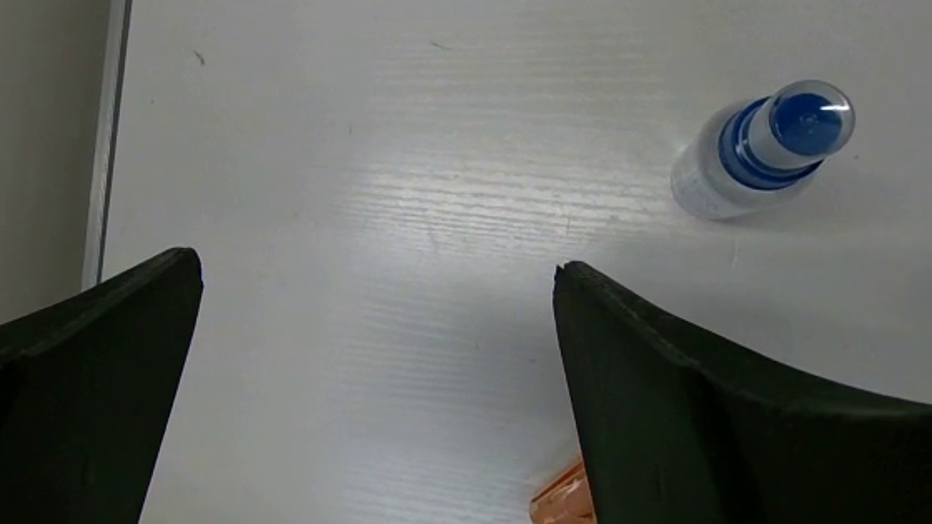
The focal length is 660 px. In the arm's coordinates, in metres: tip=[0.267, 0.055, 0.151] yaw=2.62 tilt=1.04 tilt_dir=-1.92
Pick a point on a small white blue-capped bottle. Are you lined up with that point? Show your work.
Small white blue-capped bottle: at (759, 152)
Going straight down, the gripper lands at: (482, 276)
Gap right in the image ~ 0.087 m
Gap up in the image ~ 0.028 m
Image right, in the arm's axes = (cos(yaw), sin(yaw)) = (cos(2.62), sin(2.62)) = (-0.867, 0.498)
Image up, in the arm's axes = (-sin(yaw), cos(yaw)) = (-0.498, -0.867)
Move = gap right * image right + gap up * image up = 0.087 * (-0.867, 0.498) + 0.028 * (-0.498, -0.867) = (-0.089, 0.019) m
New position = tip + move = (0.267, 0.055) + (-0.089, 0.019) = (0.178, 0.074) m
Distance to move = sqrt((-0.089)**2 + 0.019**2) = 0.091 m
Lined up (within 0.02 m)? 0.091 >= 0.02, so no
